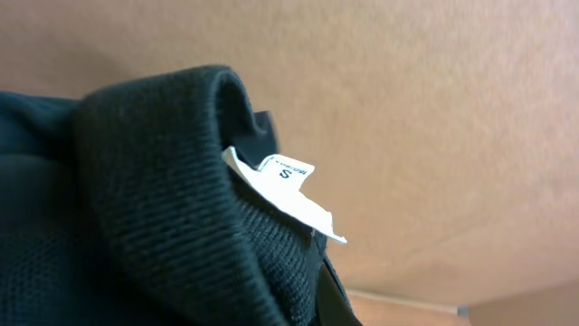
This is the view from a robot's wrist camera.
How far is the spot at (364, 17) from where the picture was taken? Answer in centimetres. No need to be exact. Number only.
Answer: 18
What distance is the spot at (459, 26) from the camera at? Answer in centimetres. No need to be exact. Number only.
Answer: 19
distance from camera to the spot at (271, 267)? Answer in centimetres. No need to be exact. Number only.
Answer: 6
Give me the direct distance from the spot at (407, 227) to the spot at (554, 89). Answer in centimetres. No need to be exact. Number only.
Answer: 26
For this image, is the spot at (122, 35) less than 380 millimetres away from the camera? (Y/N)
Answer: Y
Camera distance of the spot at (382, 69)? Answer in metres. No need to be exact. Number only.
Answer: 0.21
